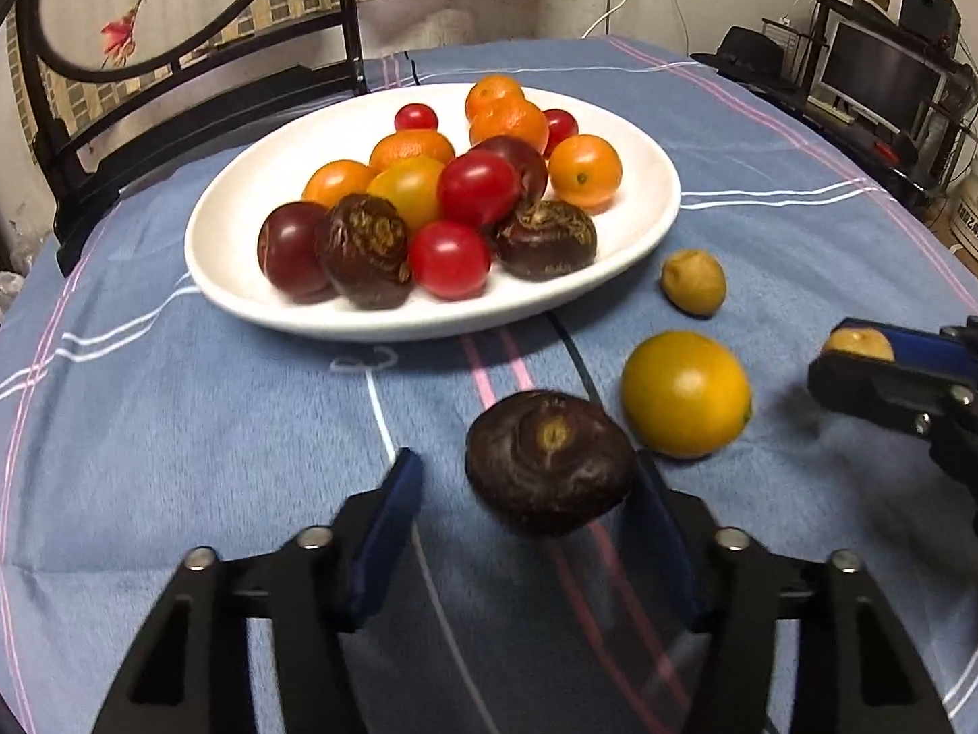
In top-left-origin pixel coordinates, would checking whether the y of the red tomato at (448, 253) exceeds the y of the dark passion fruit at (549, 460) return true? no
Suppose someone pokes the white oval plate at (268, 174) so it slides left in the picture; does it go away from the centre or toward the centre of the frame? away from the centre
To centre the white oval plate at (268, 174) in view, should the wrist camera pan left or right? left
